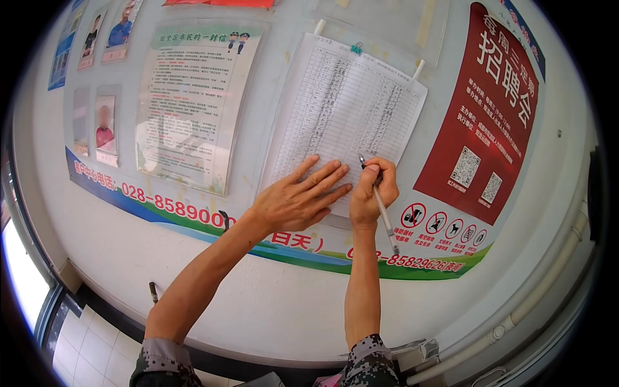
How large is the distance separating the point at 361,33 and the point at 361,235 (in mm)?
325

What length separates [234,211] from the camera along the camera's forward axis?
0.360m

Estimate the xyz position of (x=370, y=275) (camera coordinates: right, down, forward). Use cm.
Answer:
(12.0, 14.1, 31.4)

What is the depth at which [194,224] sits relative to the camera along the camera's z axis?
1.224ft

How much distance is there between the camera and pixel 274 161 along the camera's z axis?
12.07 inches

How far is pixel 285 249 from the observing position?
0.406 metres

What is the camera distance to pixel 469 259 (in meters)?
0.451

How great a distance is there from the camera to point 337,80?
242 millimetres

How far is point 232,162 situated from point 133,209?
1.056ft

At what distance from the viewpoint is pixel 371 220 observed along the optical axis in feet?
0.985

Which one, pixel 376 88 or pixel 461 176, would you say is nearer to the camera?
pixel 376 88

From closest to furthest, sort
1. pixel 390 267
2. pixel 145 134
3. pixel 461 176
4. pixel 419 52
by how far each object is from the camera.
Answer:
pixel 419 52
pixel 145 134
pixel 461 176
pixel 390 267

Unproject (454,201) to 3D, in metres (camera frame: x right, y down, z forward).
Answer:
(0.348, 0.014, 0.356)

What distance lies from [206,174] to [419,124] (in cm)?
37.5

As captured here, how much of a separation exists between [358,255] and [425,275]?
339mm

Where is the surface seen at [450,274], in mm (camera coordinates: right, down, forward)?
(513, 274, 501)

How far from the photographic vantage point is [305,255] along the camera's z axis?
1.367ft

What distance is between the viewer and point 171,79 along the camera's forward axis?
0.738ft

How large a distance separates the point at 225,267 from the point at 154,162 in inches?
9.48

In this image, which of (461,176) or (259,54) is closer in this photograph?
(259,54)

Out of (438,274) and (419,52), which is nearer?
(419,52)

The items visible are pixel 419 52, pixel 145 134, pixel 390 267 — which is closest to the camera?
pixel 419 52

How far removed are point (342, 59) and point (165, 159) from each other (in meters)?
0.337
